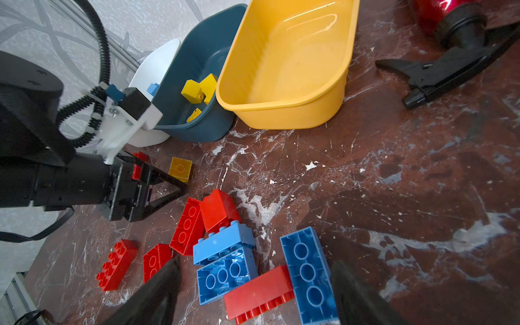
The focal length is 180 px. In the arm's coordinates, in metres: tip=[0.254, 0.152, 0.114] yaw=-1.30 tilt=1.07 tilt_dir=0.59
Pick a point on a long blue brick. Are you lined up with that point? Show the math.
Long blue brick: at (233, 237)
Spot straight below the gripper: (299, 270)
Gap right in the image ≈ -0.062 m
Gap up in the image ≈ 0.030 m
Image right, in the arm's axes = (cos(yaw), sin(yaw)) = (cos(-1.30), sin(-1.30)) = (0.267, -0.964)
Image up, in the arm's axes = (-sin(yaw), cos(yaw)) = (0.964, 0.267)
Move = gap right · image right + gap up · image up = -0.062 · (0.267, -0.964) + 0.030 · (0.964, 0.267) = (0.012, 0.068) m
New position = tip + move = (0.254, 0.152) + (0.012, 0.068) = (0.266, 0.220) m
Length of the move = √(0.012² + 0.068²) = 0.069 m
Lined up (within 0.02 m)? 0.069 ≥ 0.02, so no
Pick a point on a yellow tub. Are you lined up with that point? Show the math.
Yellow tub: at (282, 80)
Spot straight below the gripper: (299, 270)
Gap right in the image ≈ 0.004 m
Gap up in the image ≈ 0.243 m
Image right, in the arm's axes = (cos(yaw), sin(yaw)) = (cos(-1.30), sin(-1.30)) = (0.267, -0.964)
Image up, in the arm's axes = (-sin(yaw), cos(yaw)) = (0.964, 0.267)
Move = gap right · image right + gap up · image up = 0.004 · (0.267, -0.964) + 0.243 · (0.964, 0.267) = (0.235, 0.061) m
New position = tip + move = (0.254, 0.152) + (0.235, 0.061) = (0.489, 0.213) m
Length of the move = √(0.235² + 0.061²) = 0.243 m
Lined up (within 0.02 m)? 0.243 ≥ 0.02, so no
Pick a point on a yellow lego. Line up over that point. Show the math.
Yellow lego: at (192, 91)
Spot straight below the gripper: (299, 270)
Gap right in the image ≈ -0.171 m
Gap up in the image ≈ 0.293 m
Image right, in the arm's axes = (cos(yaw), sin(yaw)) = (cos(-1.30), sin(-1.30)) = (0.267, -0.964)
Image up, in the arm's axes = (-sin(yaw), cos(yaw)) = (0.964, 0.267)
Move = gap right · image right + gap up · image up = -0.171 · (0.267, -0.964) + 0.293 · (0.964, 0.267) = (0.237, 0.243) m
New position = tip + move = (0.254, 0.152) + (0.237, 0.243) = (0.491, 0.395) m
Length of the move = √(0.237² + 0.243²) = 0.339 m
Already lined up (within 0.02 m)? 0.339 ≥ 0.02, so no
